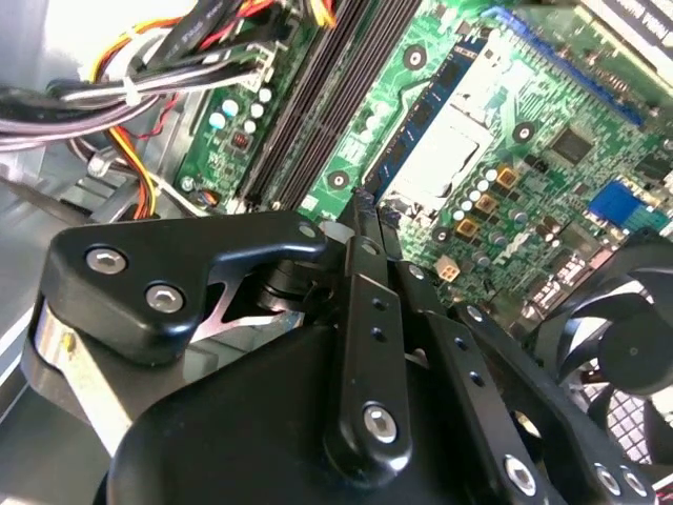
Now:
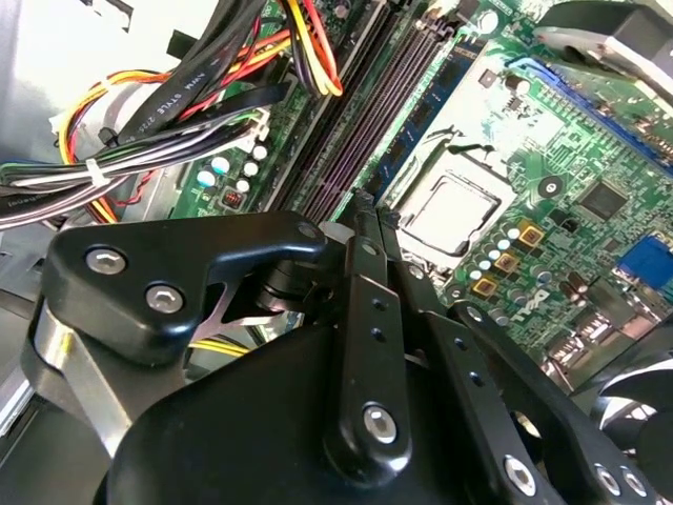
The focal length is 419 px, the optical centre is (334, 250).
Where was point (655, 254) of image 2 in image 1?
[620, 197]
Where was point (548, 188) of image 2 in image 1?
[521, 134]
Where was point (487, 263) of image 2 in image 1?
[468, 204]
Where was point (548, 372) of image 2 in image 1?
[529, 316]
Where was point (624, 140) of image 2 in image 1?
[586, 87]
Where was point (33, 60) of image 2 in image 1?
[63, 16]
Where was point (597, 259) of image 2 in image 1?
[569, 203]
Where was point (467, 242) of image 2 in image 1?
[450, 184]
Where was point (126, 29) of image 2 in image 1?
out of view
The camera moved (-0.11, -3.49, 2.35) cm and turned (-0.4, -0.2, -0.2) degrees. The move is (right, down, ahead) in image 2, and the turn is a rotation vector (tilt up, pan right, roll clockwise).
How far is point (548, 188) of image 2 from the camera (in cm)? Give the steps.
Same point in image 1: (521, 134)
Lens distortion: small
With the camera's turn undone = (521, 134) rotated by (0.4, 0.2, 0.2) degrees = (524, 131)
Shift in y = 131 - 188 = -57 px
Pixels from centre = 131 - 250 = -119 px
Depth = (focal length * move down - pixels from centre * move ahead) / shift = (419 * (-3.49) - (-119) * 2.35) / (-57) = (-1462.31 - (-279.65)) / (-57) = -1182.66 / (-57) = 20.7 cm
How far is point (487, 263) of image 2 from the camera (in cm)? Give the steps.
Same point in image 1: (468, 204)
Lens distortion: small
With the camera's turn undone = (468, 204) rotated by (0.4, 0.2, 0.2) degrees = (470, 201)
Shift in y = 201 - 263 = -62 px
Pixels from centre = 201 - 250 = -49 px
Depth = (focal length * move down - pixels from centre * move ahead) / shift = (419 * (-3.49) - (-49) * 2.35) / (-62) = (-1462.31 - (-115.15)) / (-62) = -1347.16 / (-62) = 21.7 cm
